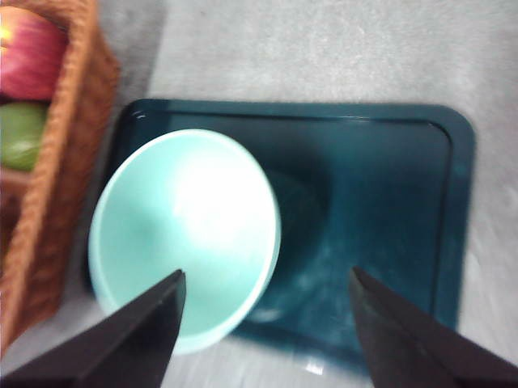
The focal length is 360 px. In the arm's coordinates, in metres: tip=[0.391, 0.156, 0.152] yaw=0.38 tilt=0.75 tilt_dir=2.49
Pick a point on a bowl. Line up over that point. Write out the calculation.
Bowl: at (187, 234)
Where the gripper would land: (344, 285)
Offset right in the image: about -0.110 m
Offset up in the image: about 0.034 m
Image right, in the arm's axes = (cos(yaw), sin(yaw)) = (cos(0.38), sin(0.38)) = (0.929, 0.371)
Image up, in the arm's axes = (-sin(yaw), cos(yaw)) = (-0.371, 0.929)
Move = offset right * image right + offset up * image up = -0.110 * (0.929, 0.371) + 0.034 * (-0.371, 0.929) = (-0.115, -0.009) m
New position = tip + move = (0.391, 0.156) + (-0.115, -0.009) = (0.276, 0.147) m
Length of the move = sqrt((-0.115)^2 + (-0.009)^2) = 0.115 m
Already lined up (within 0.02 m)? 0.115 >= 0.02, so no
